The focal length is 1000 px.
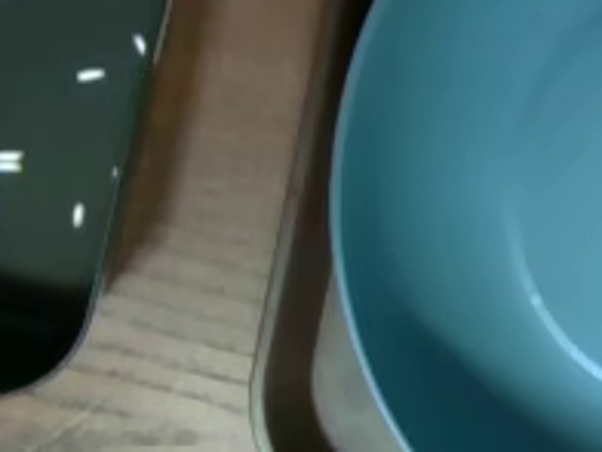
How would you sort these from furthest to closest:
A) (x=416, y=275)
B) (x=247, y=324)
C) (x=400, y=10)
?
(x=247, y=324)
(x=416, y=275)
(x=400, y=10)

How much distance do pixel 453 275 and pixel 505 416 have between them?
40 mm

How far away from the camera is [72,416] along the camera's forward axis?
277 millimetres

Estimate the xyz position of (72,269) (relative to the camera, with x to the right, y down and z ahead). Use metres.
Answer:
(-0.056, 0.012, 0.270)

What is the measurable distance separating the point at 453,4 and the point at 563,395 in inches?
4.19

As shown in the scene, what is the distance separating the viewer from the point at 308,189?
0.26 metres

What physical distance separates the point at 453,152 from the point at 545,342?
57mm

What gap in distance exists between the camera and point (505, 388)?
0.848 feet

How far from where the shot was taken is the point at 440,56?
0.24m

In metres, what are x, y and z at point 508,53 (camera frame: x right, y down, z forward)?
(0.052, -0.043, 0.249)

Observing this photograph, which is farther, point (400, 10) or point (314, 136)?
point (314, 136)

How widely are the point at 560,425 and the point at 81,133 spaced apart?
5.67 inches

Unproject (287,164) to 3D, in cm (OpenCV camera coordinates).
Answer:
(-0.2, -1.6, 26.6)

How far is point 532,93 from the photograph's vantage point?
254 mm

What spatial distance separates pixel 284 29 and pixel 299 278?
0.207 feet

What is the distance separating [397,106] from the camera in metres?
0.23

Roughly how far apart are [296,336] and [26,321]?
68 millimetres

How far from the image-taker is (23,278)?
271 millimetres

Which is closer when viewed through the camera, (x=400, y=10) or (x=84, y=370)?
(x=400, y=10)

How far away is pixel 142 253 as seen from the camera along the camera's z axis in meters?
0.27

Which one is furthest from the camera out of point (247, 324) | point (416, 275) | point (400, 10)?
point (247, 324)

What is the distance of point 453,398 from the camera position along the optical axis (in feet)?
0.80
